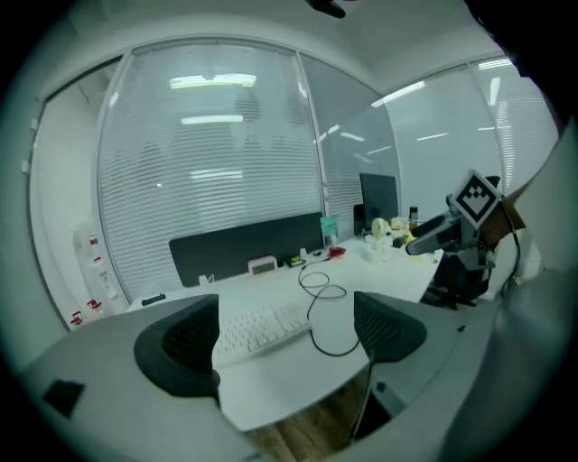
Prompt: Camera distance of the spot at (389, 148)?
Response: 129.1 centimeters

Prompt: Out of the spot at (379, 194) and the spot at (394, 281), which one is the farther away?
Response: the spot at (379, 194)

Prompt: checking depth order, the spot at (288, 303) or the spot at (258, 124) nearer the camera?
Response: the spot at (288, 303)

Prompt: What's nearer the camera in this picture, the spot at (369, 158) or the spot at (232, 330)?
Response: the spot at (232, 330)

Prompt: Straight-line distance, the spot at (389, 148) to the spot at (369, 158)?
Response: 57.2 centimeters

Prompt: Measure the straight-line distance from the spot at (232, 330) to the spot at (258, 124).
Response: 95.3 centimeters

